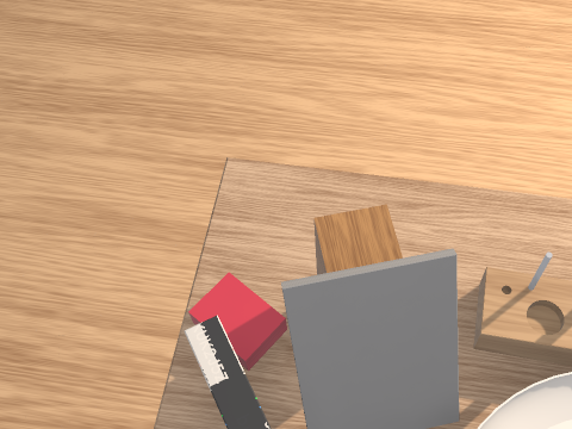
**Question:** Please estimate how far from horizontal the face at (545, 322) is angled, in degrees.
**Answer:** 0°

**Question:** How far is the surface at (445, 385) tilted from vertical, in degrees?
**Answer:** 28°

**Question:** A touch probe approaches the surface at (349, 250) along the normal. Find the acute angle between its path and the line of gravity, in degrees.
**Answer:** 0°

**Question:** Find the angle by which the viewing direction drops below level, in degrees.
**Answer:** 59°

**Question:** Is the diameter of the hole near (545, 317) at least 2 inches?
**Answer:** no

